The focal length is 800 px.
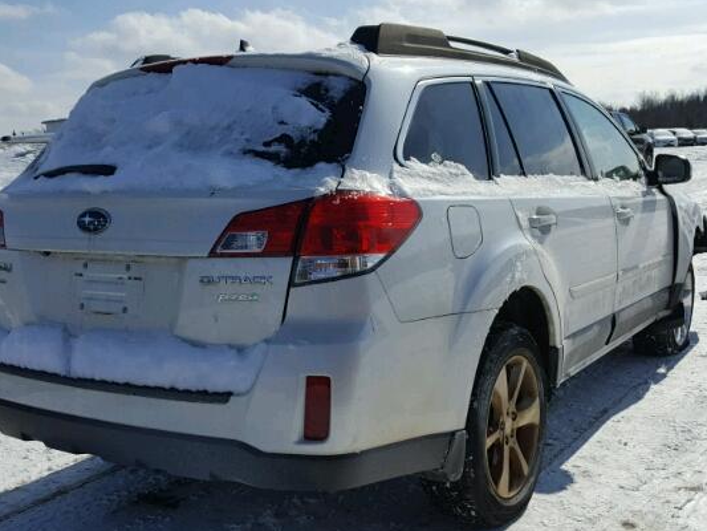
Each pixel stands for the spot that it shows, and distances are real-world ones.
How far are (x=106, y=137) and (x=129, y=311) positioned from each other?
805mm

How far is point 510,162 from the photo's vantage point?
3.43 meters

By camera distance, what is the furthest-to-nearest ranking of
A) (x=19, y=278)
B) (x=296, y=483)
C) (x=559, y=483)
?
(x=559, y=483) > (x=19, y=278) > (x=296, y=483)

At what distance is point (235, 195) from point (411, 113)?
0.75m

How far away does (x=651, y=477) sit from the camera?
3618mm

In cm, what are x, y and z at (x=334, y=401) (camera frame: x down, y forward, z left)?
(40, 234, 5)

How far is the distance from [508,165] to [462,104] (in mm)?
356

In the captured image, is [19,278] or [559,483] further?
[559,483]

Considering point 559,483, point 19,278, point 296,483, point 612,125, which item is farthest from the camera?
point 612,125

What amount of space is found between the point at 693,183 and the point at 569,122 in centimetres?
1551

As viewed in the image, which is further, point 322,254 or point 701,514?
point 701,514

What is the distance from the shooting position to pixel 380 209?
2494 millimetres

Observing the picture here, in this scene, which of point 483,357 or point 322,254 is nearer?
point 322,254

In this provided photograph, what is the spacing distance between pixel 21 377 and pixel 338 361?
122 centimetres

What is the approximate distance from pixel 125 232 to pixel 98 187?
23cm

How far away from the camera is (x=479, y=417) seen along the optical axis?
112 inches

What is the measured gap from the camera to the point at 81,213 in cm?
269

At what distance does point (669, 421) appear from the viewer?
4.34 metres

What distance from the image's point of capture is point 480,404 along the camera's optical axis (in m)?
2.87

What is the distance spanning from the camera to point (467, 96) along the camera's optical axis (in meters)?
3.29

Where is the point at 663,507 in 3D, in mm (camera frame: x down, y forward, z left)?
(993, 3306, -1273)

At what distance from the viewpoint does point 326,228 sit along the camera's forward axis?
241cm

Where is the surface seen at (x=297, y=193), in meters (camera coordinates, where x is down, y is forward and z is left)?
(-0.22, 2.45, 0.17)
